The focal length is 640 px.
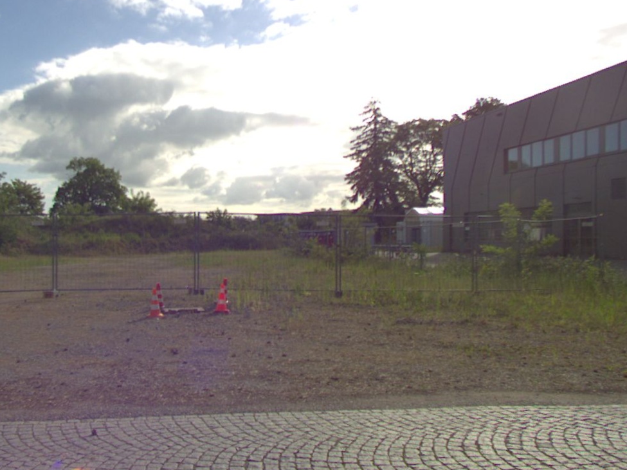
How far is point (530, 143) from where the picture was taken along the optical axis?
43923mm

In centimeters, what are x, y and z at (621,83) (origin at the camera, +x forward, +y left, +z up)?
(3610, -1546, 756)

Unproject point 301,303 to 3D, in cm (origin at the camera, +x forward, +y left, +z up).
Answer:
(1368, 31, -142)

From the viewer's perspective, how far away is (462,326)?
36.3ft

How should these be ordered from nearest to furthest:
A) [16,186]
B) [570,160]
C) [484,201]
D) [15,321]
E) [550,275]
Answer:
1. [15,321]
2. [550,275]
3. [570,160]
4. [484,201]
5. [16,186]

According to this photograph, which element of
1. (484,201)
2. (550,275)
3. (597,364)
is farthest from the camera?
(484,201)

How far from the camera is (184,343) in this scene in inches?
347

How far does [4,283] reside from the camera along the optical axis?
19422 millimetres

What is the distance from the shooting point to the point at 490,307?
549 inches

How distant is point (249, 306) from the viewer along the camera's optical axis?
1298 cm

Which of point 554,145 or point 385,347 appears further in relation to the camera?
point 554,145

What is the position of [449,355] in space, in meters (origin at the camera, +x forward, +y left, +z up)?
(8.60, -1.69, -1.50)

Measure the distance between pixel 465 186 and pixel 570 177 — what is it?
12.0 meters

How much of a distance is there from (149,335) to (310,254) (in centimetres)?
3343

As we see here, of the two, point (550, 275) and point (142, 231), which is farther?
point (142, 231)

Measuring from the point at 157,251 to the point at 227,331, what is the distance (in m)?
56.2

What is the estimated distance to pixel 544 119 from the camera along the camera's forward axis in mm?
41985

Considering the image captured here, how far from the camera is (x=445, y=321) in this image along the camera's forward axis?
37.5 feet

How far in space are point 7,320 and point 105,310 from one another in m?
1.97

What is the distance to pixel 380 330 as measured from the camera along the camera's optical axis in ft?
34.0

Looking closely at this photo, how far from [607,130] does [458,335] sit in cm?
3172

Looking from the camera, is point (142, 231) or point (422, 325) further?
point (142, 231)

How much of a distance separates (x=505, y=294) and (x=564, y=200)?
26.6m
